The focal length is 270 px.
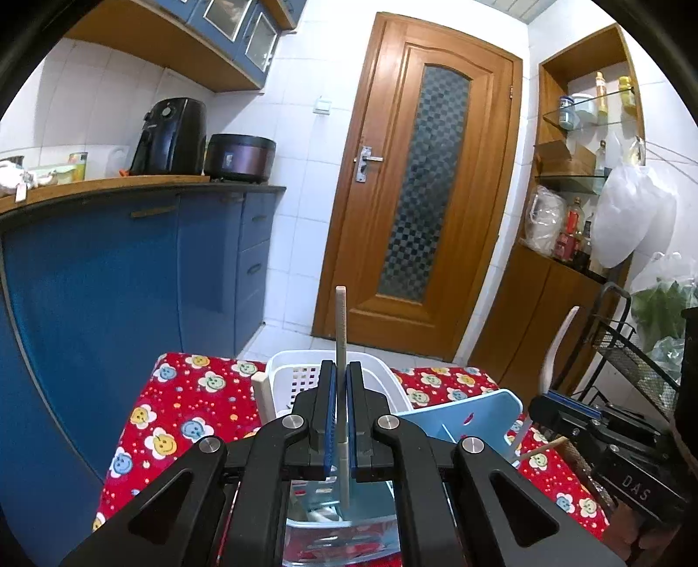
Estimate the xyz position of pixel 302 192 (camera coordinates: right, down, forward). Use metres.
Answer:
(-0.208, -0.537, 1.278)

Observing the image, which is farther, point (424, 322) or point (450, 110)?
point (424, 322)

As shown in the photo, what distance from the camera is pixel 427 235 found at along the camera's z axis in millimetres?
1299

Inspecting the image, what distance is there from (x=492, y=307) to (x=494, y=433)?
1.237 metres

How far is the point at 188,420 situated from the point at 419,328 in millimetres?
1361

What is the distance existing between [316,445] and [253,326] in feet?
4.571

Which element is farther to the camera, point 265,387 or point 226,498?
point 265,387

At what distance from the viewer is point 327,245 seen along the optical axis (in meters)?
1.345

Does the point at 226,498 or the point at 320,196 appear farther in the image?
the point at 320,196

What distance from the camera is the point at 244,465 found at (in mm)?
63

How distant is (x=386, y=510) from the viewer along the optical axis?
12.2 centimetres

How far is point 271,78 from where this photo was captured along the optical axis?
103.2cm

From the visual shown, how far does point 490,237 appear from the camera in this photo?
49.59 inches

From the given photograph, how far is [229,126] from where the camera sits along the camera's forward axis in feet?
3.753

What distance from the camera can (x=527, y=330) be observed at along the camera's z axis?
91.7 centimetres

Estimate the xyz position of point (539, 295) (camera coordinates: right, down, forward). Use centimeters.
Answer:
(78.8, -1.6, 87.5)

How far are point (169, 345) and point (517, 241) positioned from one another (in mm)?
1481
